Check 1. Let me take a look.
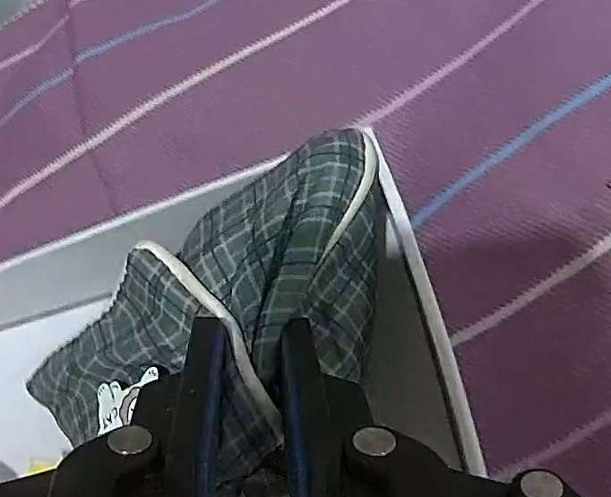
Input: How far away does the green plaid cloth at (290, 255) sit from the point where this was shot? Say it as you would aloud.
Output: Twelve centimetres.
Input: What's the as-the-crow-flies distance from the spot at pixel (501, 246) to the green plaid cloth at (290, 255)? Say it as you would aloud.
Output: Seven centimetres.
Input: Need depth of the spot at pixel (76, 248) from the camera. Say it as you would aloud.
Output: Seventeen centimetres.
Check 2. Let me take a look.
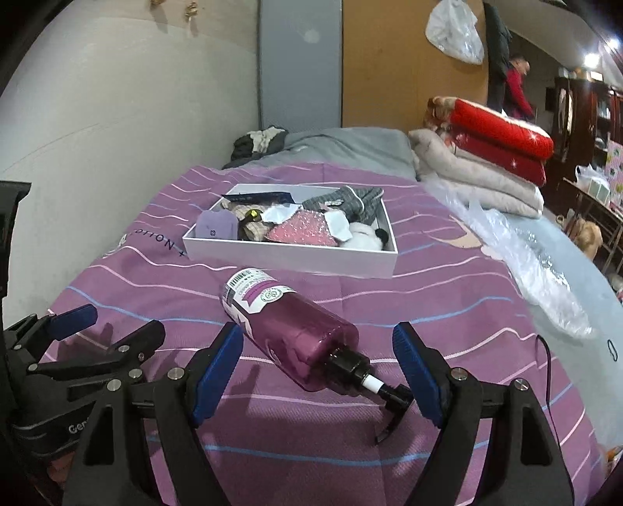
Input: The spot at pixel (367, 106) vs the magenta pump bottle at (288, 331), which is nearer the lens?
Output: The magenta pump bottle at (288, 331).
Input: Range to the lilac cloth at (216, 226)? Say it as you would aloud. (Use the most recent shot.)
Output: Twenty-nine centimetres.
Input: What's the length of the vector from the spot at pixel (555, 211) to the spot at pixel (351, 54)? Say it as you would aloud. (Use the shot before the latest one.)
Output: Nine centimetres.
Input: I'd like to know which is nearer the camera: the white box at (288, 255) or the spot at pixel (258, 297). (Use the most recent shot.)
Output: The spot at pixel (258, 297).
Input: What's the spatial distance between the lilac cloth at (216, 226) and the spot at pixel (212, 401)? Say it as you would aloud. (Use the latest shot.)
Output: Twenty-six centimetres.
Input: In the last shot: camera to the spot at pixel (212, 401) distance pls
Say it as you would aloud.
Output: Seven centimetres.
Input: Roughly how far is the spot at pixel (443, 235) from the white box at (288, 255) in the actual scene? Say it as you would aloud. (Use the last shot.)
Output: Twenty-four centimetres.
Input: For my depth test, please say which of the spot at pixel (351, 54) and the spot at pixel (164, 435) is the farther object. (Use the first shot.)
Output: The spot at pixel (351, 54).
